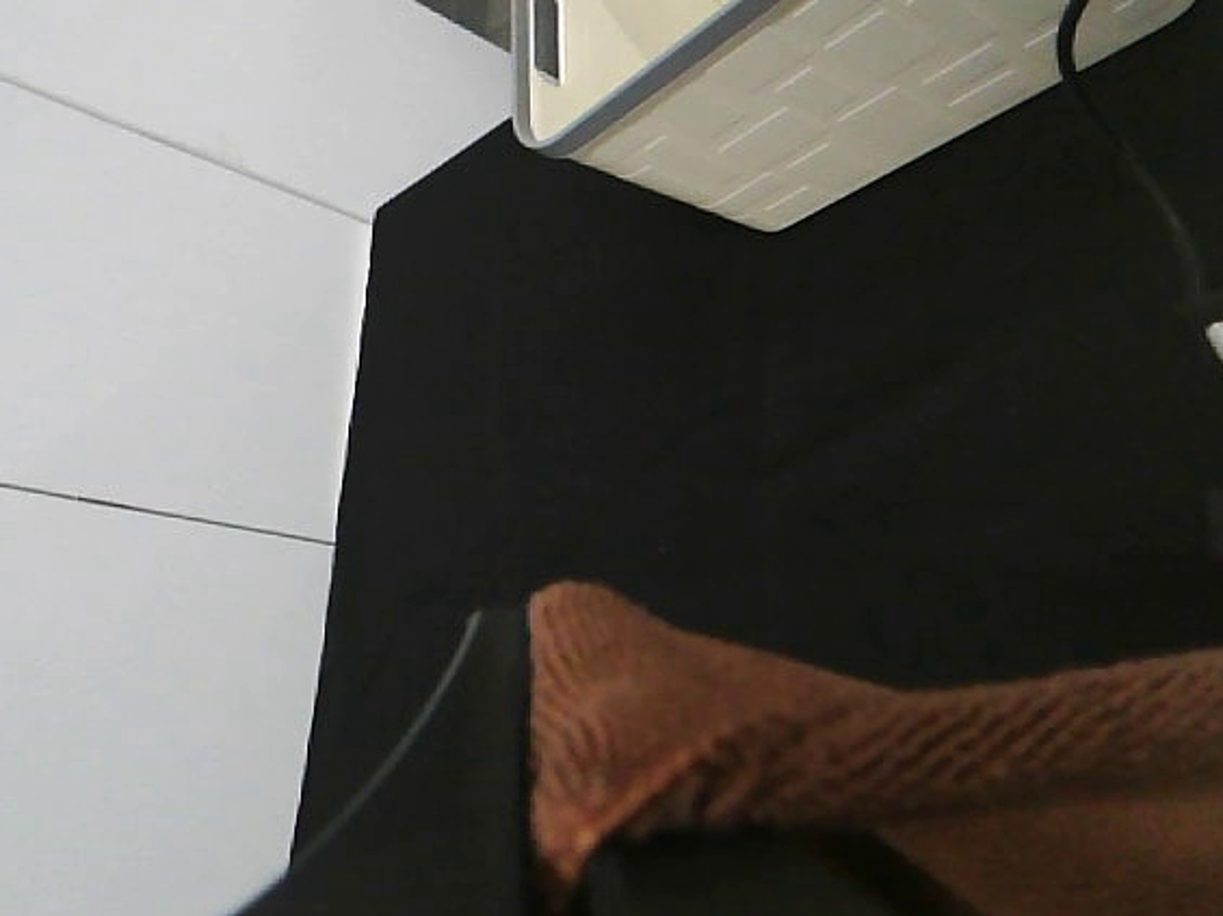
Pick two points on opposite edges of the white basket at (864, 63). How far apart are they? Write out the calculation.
Actual size ≈ 32.9 cm
Edges: (518, 80), (1057, 80)
Size in the image = 1057 - 518 = 539 px
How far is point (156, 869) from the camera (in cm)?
92.0
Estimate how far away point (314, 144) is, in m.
1.18
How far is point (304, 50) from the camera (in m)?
1.20
